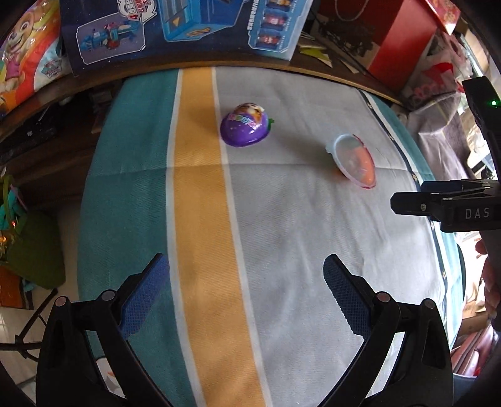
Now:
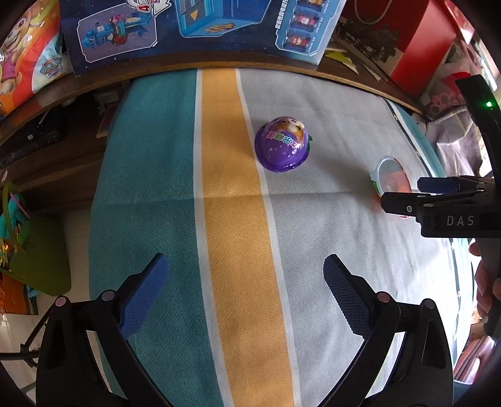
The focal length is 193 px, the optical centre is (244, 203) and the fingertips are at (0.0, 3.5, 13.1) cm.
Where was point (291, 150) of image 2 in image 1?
[249, 128]
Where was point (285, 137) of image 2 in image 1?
[243, 118]
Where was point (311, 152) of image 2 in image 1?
[271, 132]
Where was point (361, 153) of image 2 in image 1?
[324, 134]
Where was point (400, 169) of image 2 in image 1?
[360, 145]
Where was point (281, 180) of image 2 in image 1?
[240, 153]
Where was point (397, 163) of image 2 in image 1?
[357, 139]
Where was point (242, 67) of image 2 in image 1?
[218, 66]
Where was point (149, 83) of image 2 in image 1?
[138, 82]
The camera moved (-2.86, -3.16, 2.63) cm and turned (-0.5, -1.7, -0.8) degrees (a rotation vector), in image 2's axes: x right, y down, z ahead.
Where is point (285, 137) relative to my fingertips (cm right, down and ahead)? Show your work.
Same point in image 1: (243, 118)
Lens distortion: too large to triangulate
Estimated depth ≈ 15.4 cm
Right of the camera ≈ 3.4 cm
Down from the camera ≈ -5.6 cm
From the fingertips = (right, down, depth) - fingertips = (3.4, -5.6, 15.4) - (0.0, 3.5, 13.1) = (3.4, -9.1, 2.3) cm
If I closed now, would that point be between the fingertips? no
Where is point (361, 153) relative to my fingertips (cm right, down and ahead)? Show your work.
Same point in image 1: (324, 134)
Lens distortion: too large to triangulate
Estimated depth ≈ 19.7 cm
Right of the camera ≈ 14.1 cm
Down from the camera ≈ -6.0 cm
From the fingertips = (right, down, depth) - fingertips = (14.1, -6.0, 19.7) - (0.0, 3.5, 13.1) = (14.1, -9.5, 6.6) cm
If I closed now, would that point be between the fingertips? no
